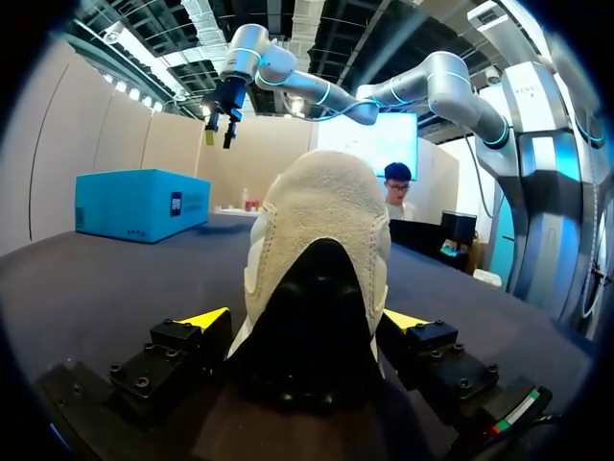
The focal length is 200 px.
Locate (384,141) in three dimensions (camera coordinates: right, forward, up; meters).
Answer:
(0.725, 1.629, 0.857)

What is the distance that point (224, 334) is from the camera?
0.09 meters

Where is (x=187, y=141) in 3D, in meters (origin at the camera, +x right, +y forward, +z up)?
(-1.527, 2.106, 1.206)

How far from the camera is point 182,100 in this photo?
420.3 cm

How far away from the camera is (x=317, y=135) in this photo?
2215 mm

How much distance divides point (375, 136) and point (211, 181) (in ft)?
6.43

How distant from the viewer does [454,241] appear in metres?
2.02

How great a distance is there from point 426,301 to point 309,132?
7.851 feet

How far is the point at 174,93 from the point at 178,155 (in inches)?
167.45

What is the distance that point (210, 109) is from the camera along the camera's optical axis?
1.252ft

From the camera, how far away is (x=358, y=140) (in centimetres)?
177.4

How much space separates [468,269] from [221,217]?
2.60m

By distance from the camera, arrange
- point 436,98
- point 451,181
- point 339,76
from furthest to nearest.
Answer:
point 339,76
point 451,181
point 436,98

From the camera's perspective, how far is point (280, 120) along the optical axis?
7.165 ft

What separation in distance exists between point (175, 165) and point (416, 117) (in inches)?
108.74

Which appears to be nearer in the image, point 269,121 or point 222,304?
point 222,304

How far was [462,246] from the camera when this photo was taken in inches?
76.99

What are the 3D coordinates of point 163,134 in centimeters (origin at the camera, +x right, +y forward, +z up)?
(-173.6, 181.0, 122.2)

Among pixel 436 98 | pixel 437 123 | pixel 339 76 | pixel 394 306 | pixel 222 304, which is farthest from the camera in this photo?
pixel 339 76

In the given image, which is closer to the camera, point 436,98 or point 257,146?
point 436,98

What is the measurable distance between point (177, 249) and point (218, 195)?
222.9 cm

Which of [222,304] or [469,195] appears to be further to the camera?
[469,195]

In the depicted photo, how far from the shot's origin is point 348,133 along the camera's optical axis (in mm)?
1823
